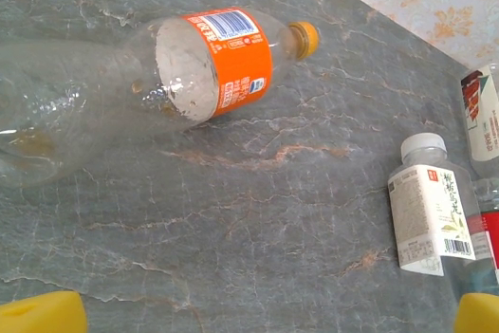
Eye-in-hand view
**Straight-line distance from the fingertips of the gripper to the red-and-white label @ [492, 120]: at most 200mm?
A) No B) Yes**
A

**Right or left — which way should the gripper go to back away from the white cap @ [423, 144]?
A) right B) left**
B

